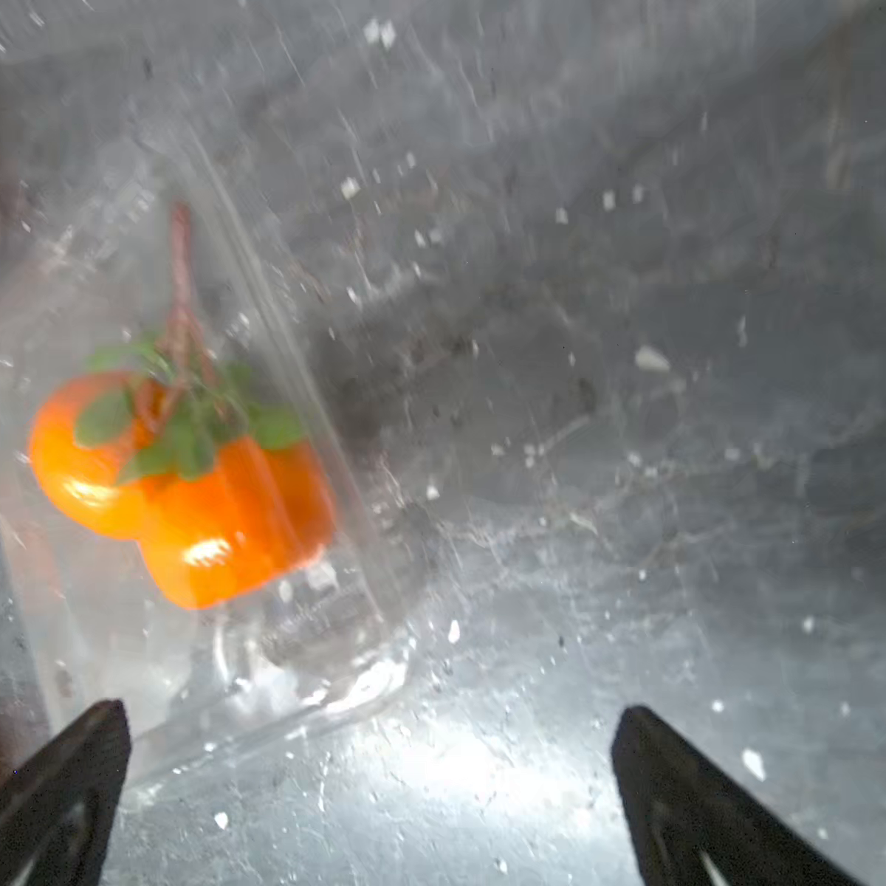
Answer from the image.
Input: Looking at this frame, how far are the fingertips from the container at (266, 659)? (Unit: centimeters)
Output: 13.3
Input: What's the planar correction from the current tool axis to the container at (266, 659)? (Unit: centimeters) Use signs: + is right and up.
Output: [-4.8, -8.5]
